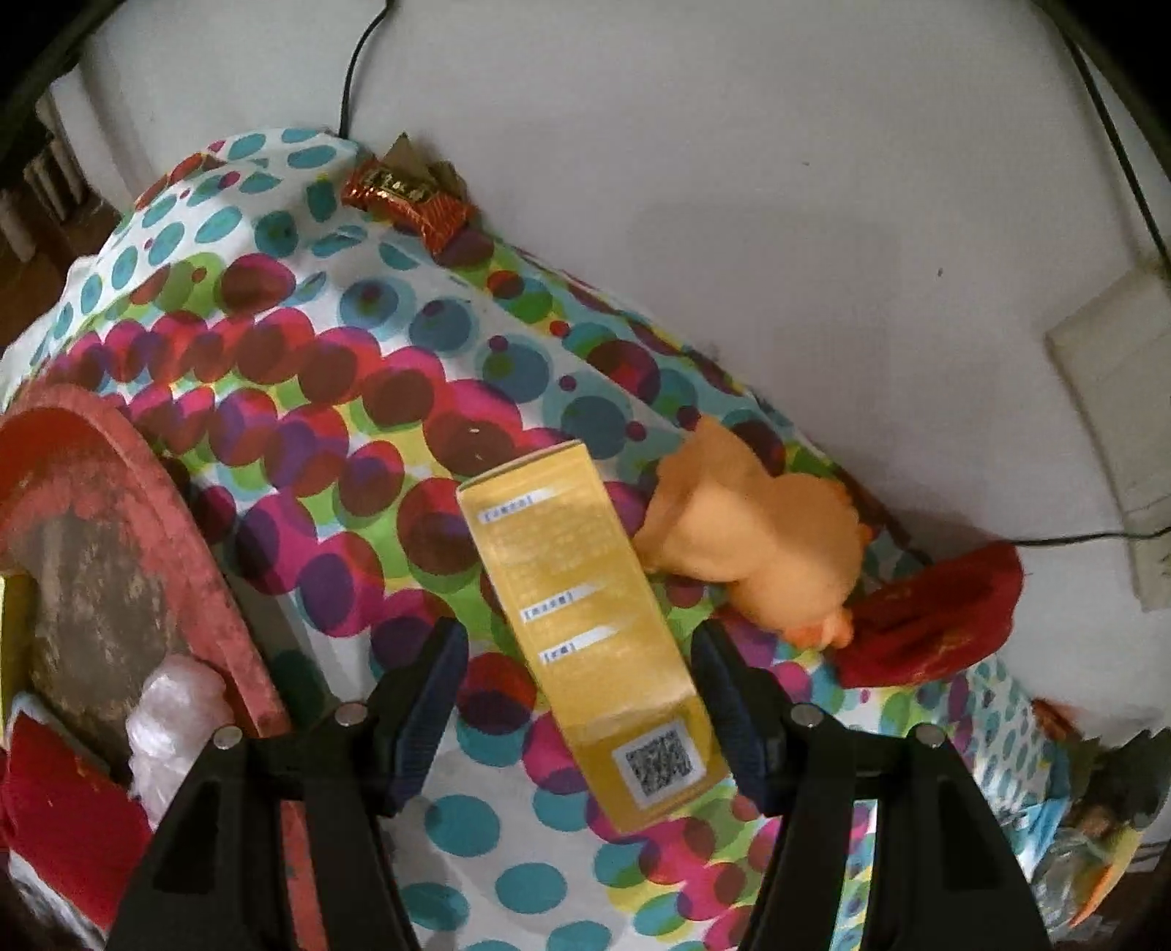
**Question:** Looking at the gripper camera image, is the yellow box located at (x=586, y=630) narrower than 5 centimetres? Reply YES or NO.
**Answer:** YES

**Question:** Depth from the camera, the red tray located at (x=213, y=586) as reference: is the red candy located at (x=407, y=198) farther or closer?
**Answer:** farther

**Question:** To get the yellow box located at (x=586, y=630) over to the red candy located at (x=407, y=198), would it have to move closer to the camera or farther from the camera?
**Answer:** farther

